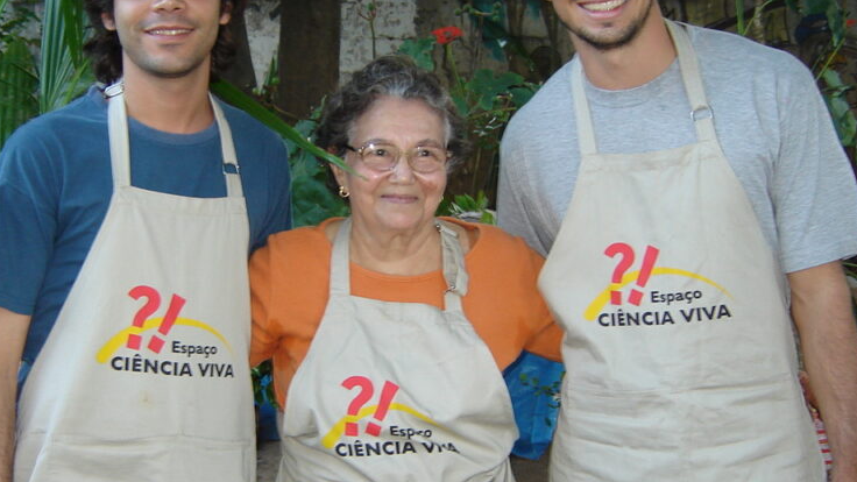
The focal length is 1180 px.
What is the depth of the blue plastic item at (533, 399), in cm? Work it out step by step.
Endpoints: (536, 355), (523, 459)
Actual span: about 28.2 cm
Span in pixels = sqrt((536 - 523)^2 + (459 - 355)^2) = 105 px
Distance from the camera = focal length * actual span / span in pixels = 1180 * 28.2 / 105 = 316.9 cm
